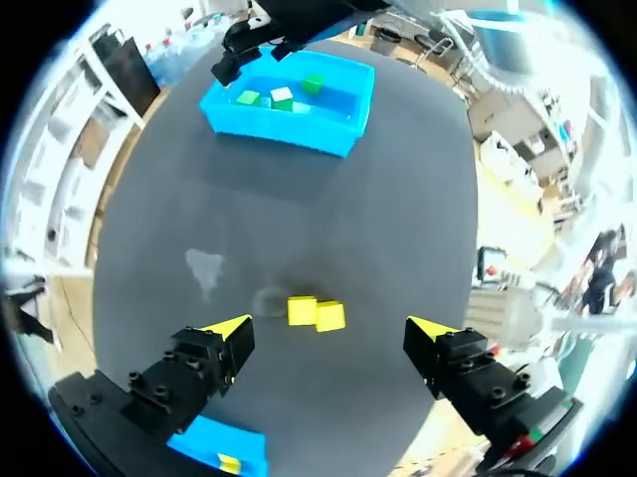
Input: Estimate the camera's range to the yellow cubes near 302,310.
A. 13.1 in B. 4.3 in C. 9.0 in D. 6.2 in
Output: C.
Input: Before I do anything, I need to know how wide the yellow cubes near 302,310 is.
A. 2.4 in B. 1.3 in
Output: B.
